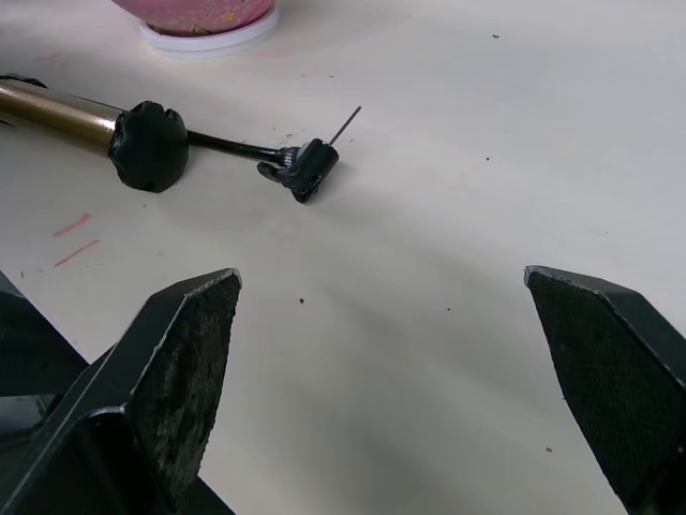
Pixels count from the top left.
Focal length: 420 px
Query: What's the straight distance from the spot at <496, 156> over to the spot at <64, 107>?
A) 531 millimetres
B) 250 millimetres
Result: B)
Query: How distant is the spot at <341, 289> from the spot at <314, 197>?
A) 39 millimetres
B) 60 millimetres
Result: B)
Query: For this image, is the spot at <64, 107> less than 100 millimetres away from the camera?
A) Yes
B) No
Result: B)
Query: Of the two, the spot at <665, 435> and the spot at <314, 197>, which one is farther back?
A) the spot at <665, 435>
B) the spot at <314, 197>
Result: B)
Query: closer to camera: the spot at <341, 289> or the spot at <496, 156>?
A) the spot at <496, 156>
B) the spot at <341, 289>
Result: B)
Query: The spot at <159, 23> to the spot at <665, 435>, how far?
A) 610 millimetres
B) 380 millimetres
Result: B)
